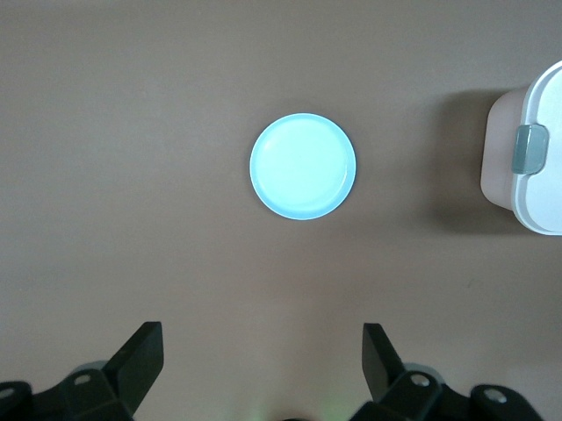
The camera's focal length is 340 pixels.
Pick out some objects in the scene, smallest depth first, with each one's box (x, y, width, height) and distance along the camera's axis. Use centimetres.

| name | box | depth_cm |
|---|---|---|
| white plastic container | [481, 61, 81, 174] | 45.6 |
| light blue plate | [249, 113, 107, 107] | 60.9 |

